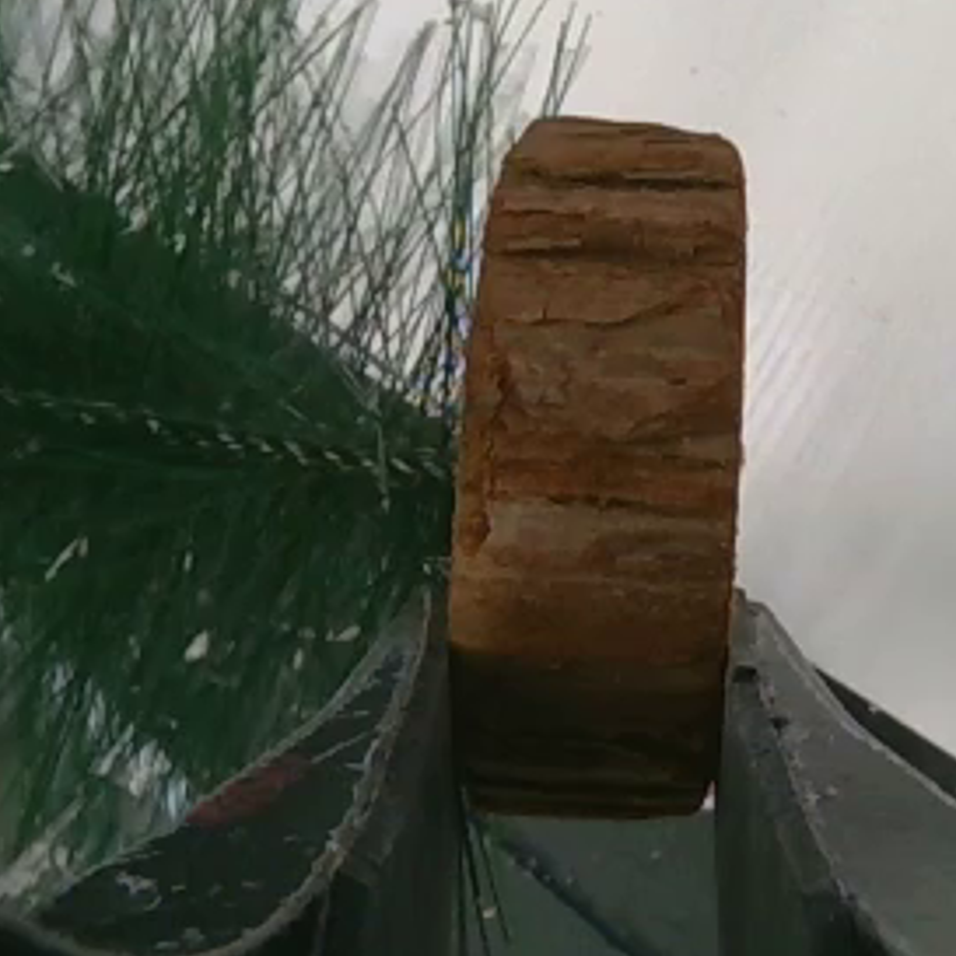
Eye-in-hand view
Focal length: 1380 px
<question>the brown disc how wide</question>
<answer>1.0 inches</answer>
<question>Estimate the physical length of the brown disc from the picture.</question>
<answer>2.7 inches</answer>
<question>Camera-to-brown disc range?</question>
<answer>4.8 inches</answer>
